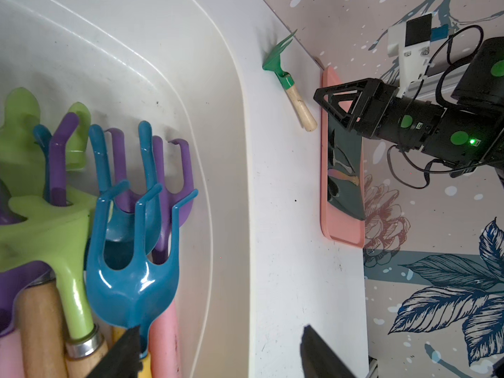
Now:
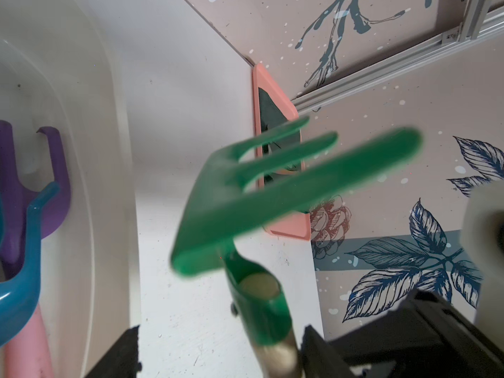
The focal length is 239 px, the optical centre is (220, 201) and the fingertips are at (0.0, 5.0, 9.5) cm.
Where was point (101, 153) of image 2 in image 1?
[226, 166]
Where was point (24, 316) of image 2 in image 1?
[171, 294]
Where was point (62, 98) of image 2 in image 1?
[190, 114]
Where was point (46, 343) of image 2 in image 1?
[175, 315]
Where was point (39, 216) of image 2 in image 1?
[178, 214]
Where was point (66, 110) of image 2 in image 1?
[192, 124]
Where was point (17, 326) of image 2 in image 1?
[168, 301]
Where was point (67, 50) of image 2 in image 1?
[204, 77]
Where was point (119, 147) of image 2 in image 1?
[246, 164]
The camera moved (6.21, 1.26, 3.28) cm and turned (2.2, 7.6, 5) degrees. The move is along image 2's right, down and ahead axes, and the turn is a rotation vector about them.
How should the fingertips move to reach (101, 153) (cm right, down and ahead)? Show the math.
Same point in image 1: (226, 166)
Lens distortion: small
With the camera's turn undone = (226, 166) rotated by (-2.2, -7.6, -5) degrees = (192, 176)
Shift in x = 192 - 101 = 91 px
Pixels from centre = 192 - 220 = -28 px
Depth = (focal length × move right - pixels from centre × move ahead) / shift = (239 × 6.21 - (-28) × 3.28) / 91 = (1484.19 - (-91.84)) / 91 = 1576.03 / 91 = 17.3 cm
Right of the camera ≈ -8.6 cm
Down from the camera ≈ -3.3 cm
From the fingertips = (right, down, depth) - fingertips = (-8.6, -3.3, 17.3) - (0.0, 5.0, 9.5) = (-8.6, -8.3, 7.8) cm
Between the fingers? no
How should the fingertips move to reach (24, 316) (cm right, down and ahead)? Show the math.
Same point in image 1: (171, 294)
Lens distortion: small
With the camera's turn undone = (171, 294) rotated by (-2.2, -7.6, -5) degrees = (145, 314)
Shift in x = 145 - 24 = 121 px
Pixels from centre = 145 - 220 = -75 px
Depth = (focal length × move right - pixels from centre × move ahead) / shift = (239 × 6.21 - (-75) × 3.28) / 121 = (1484.19 - (-246)) / 121 = 1730.19 / 121 = 14.3 cm
Right of the camera ≈ -11.8 cm
Down from the camera ≈ 6.4 cm
From the fingertips = (right, down, depth) - fingertips = (-11.8, 6.4, 14.3) - (0.0, 5.0, 9.5) = (-11.8, 1.4, 4.8) cm
Between the fingers? no
